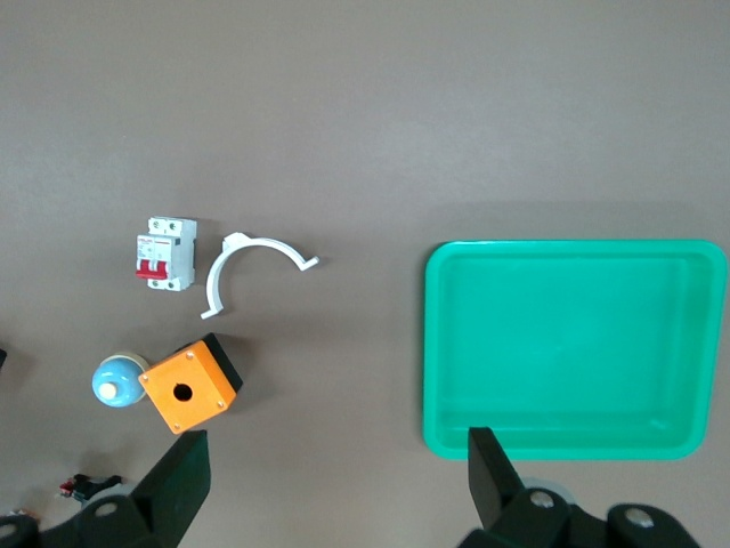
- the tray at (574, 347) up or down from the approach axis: down
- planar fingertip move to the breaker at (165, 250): left: 0.193 metres, then up: 0.052 metres
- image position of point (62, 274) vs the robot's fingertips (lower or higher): higher
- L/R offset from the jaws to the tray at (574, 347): right: 0.261 metres
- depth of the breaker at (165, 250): 0.451 metres
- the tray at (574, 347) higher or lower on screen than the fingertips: higher
